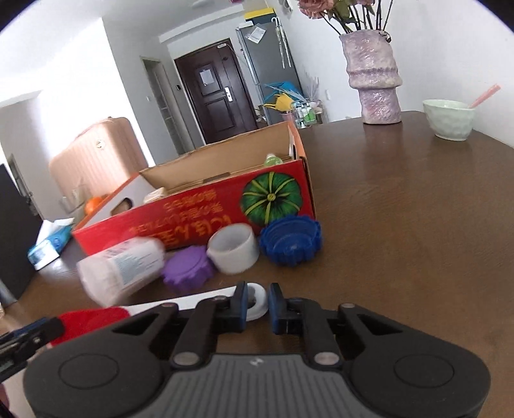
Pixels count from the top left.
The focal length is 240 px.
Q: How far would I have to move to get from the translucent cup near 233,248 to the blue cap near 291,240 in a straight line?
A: Approx. 2.1 in.
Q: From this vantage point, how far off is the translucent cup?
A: Approx. 8.4 in.
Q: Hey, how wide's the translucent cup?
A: Approx. 1.8 in.
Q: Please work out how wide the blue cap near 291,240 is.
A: Approx. 2.1 in.
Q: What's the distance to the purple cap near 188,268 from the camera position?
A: Approx. 8.3 in.
